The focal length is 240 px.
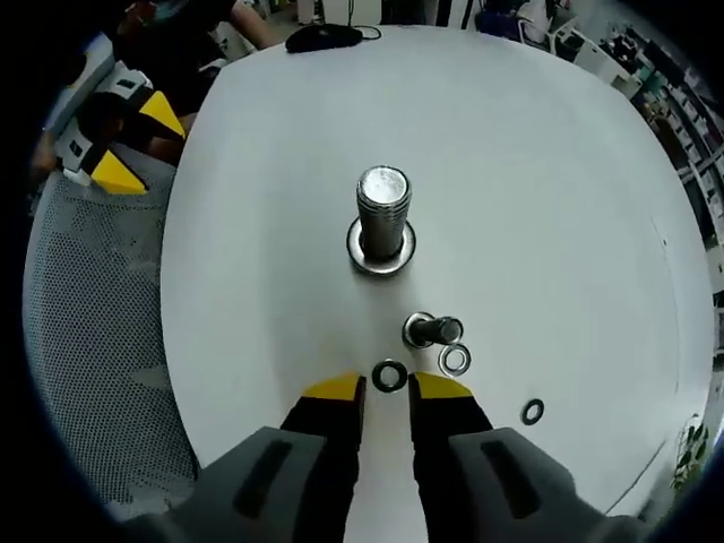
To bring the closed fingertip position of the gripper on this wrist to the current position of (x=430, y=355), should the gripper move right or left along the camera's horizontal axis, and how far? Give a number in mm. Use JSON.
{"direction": "right", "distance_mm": 19}

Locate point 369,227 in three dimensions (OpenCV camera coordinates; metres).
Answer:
(-0.003, -0.016, 0.092)

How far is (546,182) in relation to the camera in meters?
0.155

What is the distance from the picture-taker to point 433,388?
0.090 m

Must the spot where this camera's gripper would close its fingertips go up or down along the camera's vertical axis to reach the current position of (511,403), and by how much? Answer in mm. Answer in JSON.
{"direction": "down", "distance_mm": 29}

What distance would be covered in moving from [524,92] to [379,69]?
0.185 meters

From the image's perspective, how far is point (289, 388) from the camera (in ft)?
0.394

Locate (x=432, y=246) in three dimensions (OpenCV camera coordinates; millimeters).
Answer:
(34, -14, 140)

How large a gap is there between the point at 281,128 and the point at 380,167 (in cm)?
15.5

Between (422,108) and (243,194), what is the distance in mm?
167

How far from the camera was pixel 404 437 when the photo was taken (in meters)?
0.112

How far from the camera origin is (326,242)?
0.465 ft

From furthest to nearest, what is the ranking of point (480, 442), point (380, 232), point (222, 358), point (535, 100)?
1. point (535, 100)
2. point (222, 358)
3. point (380, 232)
4. point (480, 442)

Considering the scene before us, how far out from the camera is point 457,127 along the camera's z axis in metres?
0.168

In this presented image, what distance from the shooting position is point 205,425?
0.110 metres

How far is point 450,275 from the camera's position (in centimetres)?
13.6

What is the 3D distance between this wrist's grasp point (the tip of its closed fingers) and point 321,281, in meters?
0.065

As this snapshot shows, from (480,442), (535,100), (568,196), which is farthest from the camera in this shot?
(535,100)

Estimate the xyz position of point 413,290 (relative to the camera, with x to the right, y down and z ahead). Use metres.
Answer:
(0.021, 0.012, 0.134)

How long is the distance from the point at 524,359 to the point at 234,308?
187mm

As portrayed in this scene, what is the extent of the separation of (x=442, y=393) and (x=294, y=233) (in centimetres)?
12.2

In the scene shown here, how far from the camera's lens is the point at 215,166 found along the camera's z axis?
0.164 metres

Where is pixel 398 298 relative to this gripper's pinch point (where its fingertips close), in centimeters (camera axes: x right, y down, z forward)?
(0.1, -3.9, 0.5)

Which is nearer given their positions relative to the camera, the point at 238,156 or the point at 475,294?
the point at 475,294

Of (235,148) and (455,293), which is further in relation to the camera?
(235,148)

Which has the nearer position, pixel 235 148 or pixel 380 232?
pixel 380 232

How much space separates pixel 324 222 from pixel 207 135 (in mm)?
192
